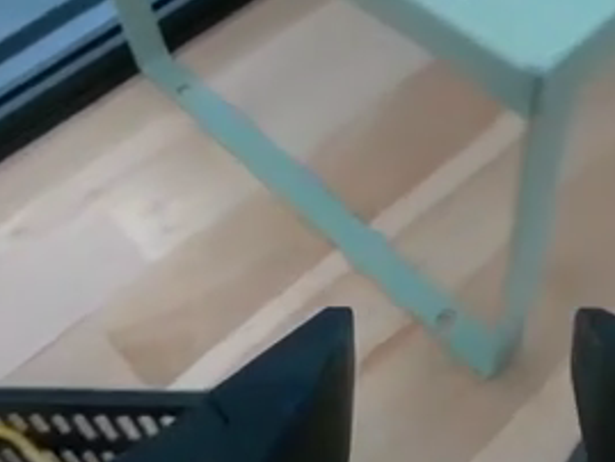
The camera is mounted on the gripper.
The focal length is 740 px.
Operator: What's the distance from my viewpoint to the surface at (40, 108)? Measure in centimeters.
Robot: around 35 cm
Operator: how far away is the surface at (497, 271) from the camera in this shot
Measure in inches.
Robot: around 11 in
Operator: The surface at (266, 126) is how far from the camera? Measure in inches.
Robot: around 13 in
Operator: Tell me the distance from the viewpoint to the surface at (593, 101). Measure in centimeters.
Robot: around 31 cm
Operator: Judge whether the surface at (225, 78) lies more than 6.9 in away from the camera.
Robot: yes
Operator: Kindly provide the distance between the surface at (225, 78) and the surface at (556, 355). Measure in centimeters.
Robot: around 20 cm
